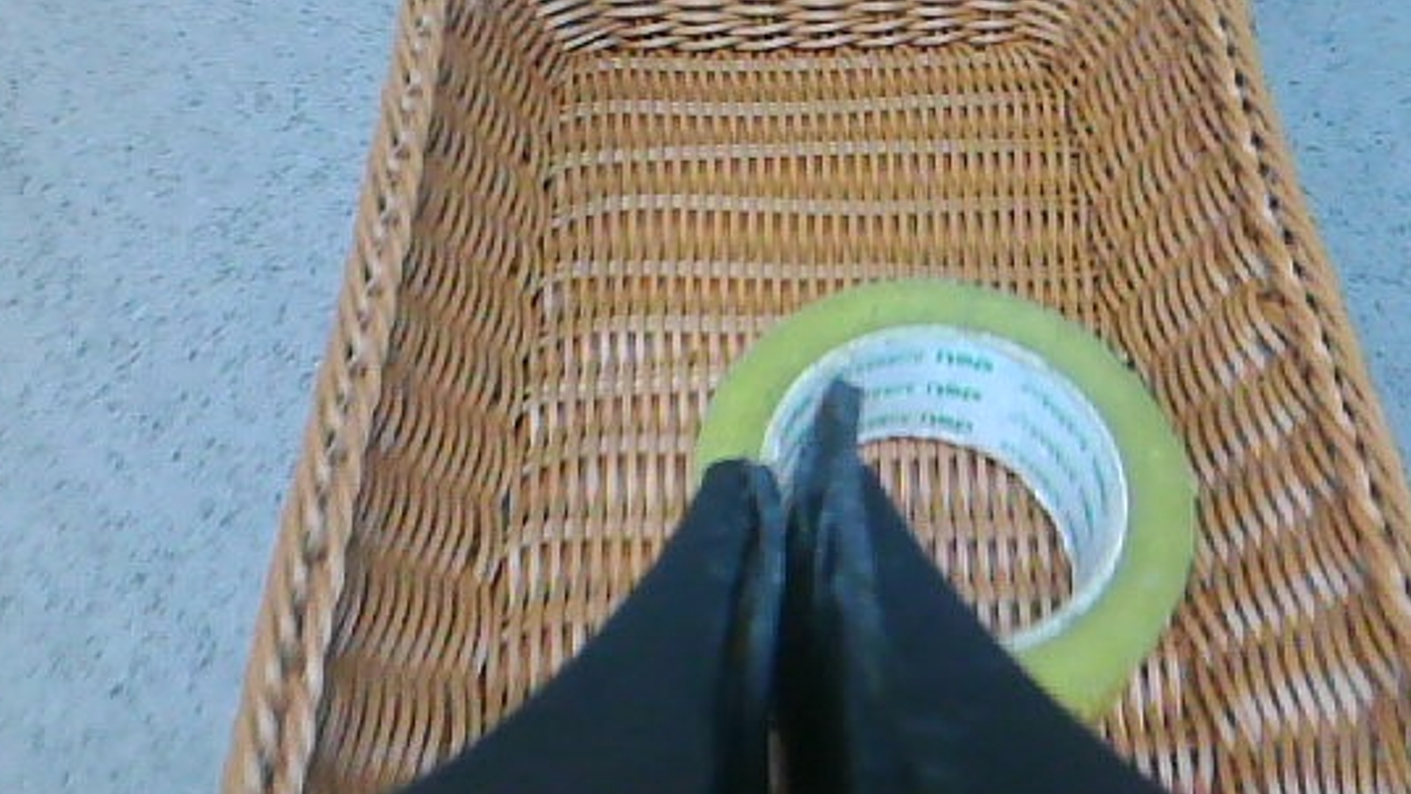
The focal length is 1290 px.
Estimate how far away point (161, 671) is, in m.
0.318
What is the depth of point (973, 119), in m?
0.420
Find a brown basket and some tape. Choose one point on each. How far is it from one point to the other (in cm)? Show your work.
Brown basket: at (705, 90), depth ~ 43.0 cm
Tape: at (955, 361), depth ~ 31.2 cm
Offset across the image ~ 10.7 cm
Depth offset = 43.0 - 31.2 = 11.8 cm
Straight-line distance = sqrt(offset across the image**2 + depth offset**2) = sqrt(10.7**2 + 11.8**2) = 15.9 cm
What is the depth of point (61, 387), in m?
0.366
